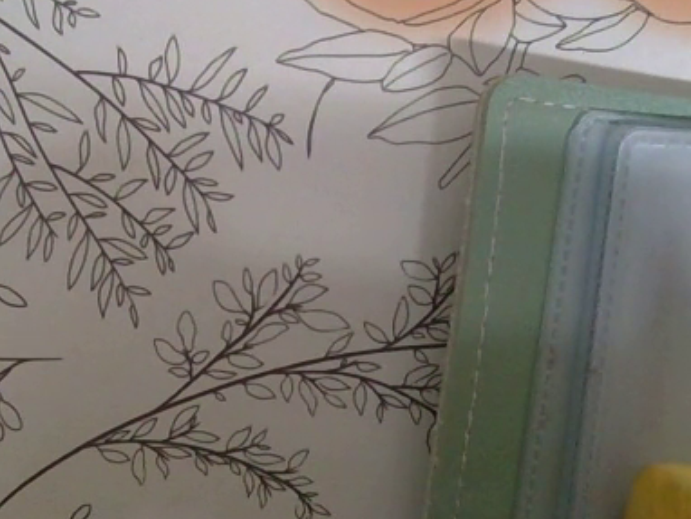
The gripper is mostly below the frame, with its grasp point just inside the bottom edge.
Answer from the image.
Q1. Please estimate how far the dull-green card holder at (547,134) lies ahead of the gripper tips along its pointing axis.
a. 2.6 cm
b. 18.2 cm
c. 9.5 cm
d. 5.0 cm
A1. a

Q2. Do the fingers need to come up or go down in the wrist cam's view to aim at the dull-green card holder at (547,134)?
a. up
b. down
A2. a

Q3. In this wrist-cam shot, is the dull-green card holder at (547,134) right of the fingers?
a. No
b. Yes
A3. b

